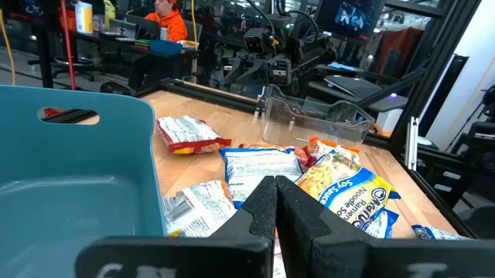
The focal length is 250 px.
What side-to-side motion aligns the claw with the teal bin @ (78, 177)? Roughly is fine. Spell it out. Twenty-four centimetres left.
